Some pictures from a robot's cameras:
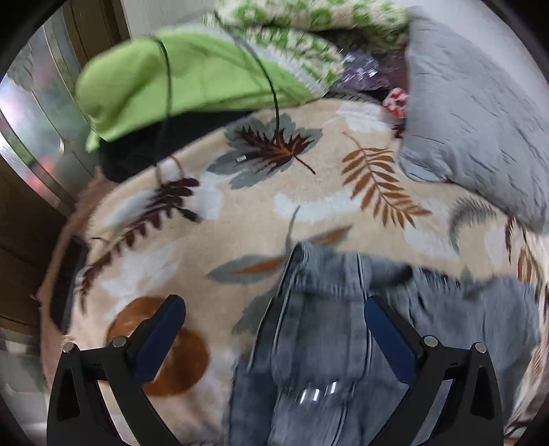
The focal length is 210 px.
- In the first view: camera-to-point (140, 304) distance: 18.2 centimetres.
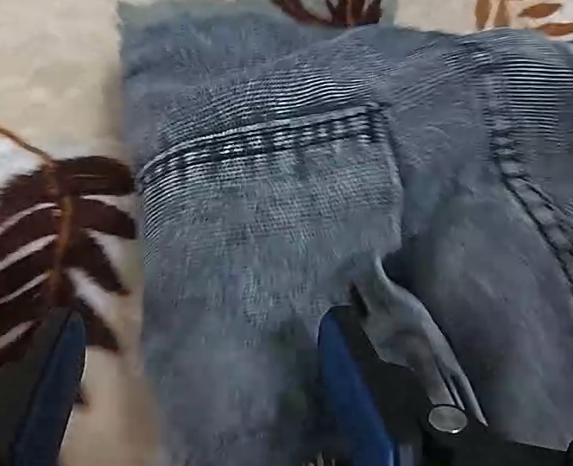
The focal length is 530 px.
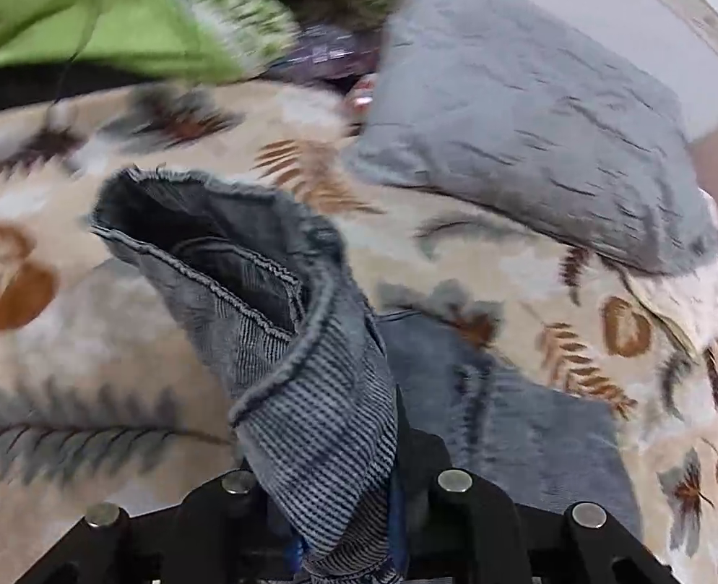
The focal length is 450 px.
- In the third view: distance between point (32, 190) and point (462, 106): 49.9 centimetres.
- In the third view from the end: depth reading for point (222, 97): 22.2 centimetres.
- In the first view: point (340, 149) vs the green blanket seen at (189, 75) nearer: The green blanket seen at (189, 75).
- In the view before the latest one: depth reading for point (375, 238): 13.3 centimetres.
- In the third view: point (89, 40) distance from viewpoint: 36.1 centimetres.
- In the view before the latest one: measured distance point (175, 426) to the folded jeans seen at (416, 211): 8.1 centimetres.
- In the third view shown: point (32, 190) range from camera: 31.4 centimetres.
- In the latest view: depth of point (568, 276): 58.0 centimetres.
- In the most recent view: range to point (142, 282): 30.6 centimetres.
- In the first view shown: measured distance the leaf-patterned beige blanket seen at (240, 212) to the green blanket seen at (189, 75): 19.5 centimetres.
